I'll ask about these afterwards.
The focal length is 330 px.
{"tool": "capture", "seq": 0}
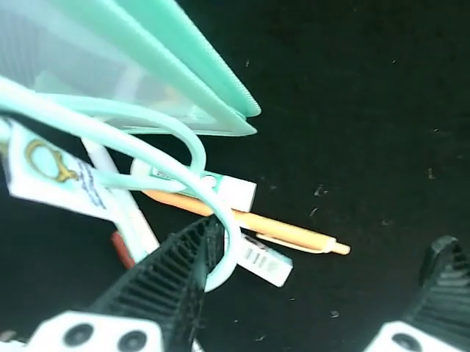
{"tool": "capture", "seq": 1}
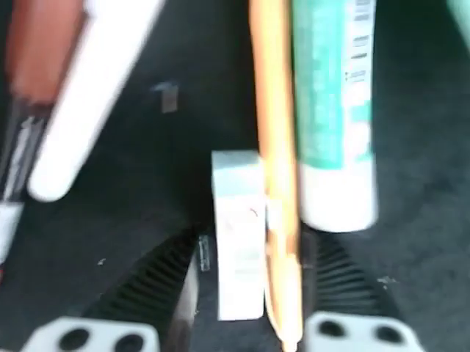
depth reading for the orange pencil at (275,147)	11.5cm
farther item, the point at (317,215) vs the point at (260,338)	The point at (260,338)
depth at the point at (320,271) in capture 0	23.8cm
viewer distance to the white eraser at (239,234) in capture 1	12.0cm
